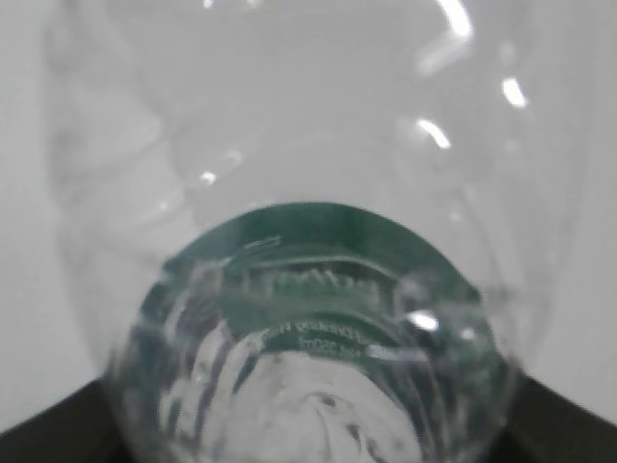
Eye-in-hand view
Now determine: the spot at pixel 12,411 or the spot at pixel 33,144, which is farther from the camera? the spot at pixel 33,144
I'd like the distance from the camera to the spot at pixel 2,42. 0.324 m
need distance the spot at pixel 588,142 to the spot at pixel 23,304 0.362 m
